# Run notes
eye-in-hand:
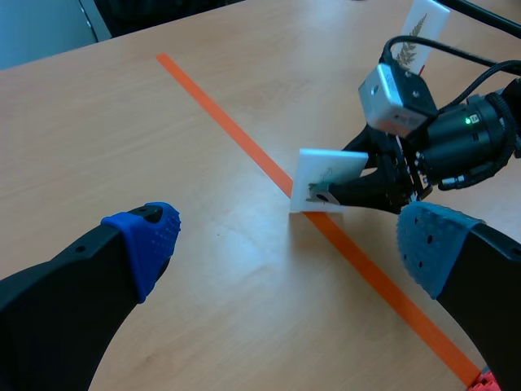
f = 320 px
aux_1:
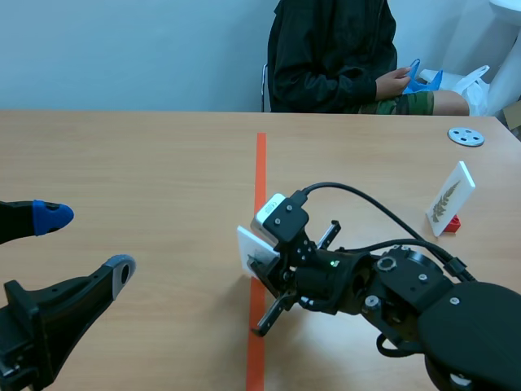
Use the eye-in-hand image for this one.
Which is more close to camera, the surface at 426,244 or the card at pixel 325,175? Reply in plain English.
That's the surface at 426,244.
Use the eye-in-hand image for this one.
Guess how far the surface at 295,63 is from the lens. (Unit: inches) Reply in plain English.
Approximately 20.2 in.
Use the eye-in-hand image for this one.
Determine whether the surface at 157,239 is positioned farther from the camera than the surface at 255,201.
No.
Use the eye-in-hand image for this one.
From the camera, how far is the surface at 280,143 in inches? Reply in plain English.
Its depth is about 16.2 in.
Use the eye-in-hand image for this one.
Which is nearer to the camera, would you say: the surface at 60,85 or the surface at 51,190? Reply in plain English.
The surface at 51,190, I think.
